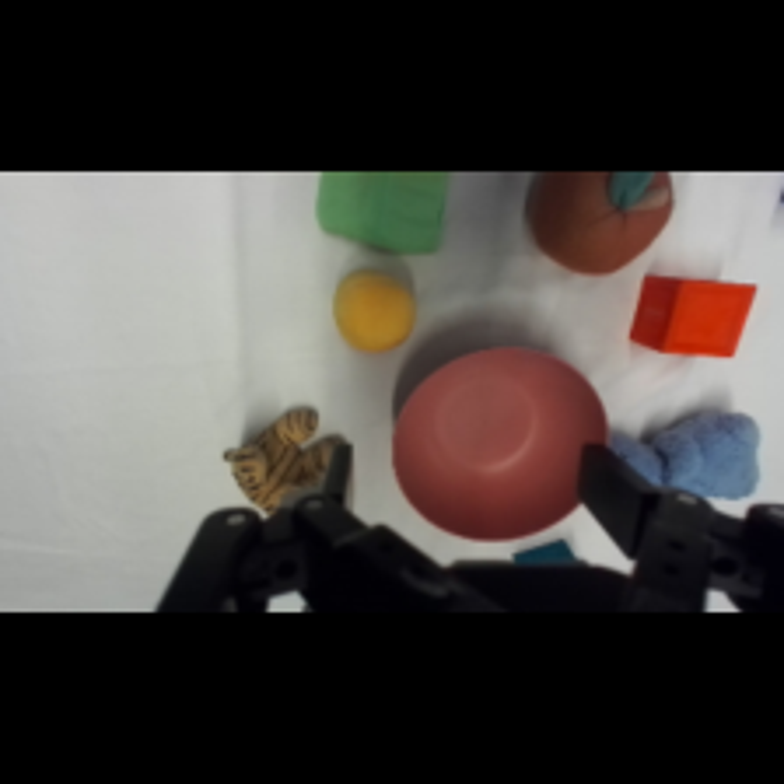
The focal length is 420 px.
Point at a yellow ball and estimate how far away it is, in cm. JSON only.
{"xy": [372, 313], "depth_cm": 31.2}
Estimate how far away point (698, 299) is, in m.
0.322
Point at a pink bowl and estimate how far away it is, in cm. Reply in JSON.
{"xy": [491, 446], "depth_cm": 41.2}
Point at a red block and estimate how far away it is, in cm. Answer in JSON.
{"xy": [673, 316], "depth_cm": 32.8}
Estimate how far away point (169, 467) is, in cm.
43.5
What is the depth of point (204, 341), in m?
0.390
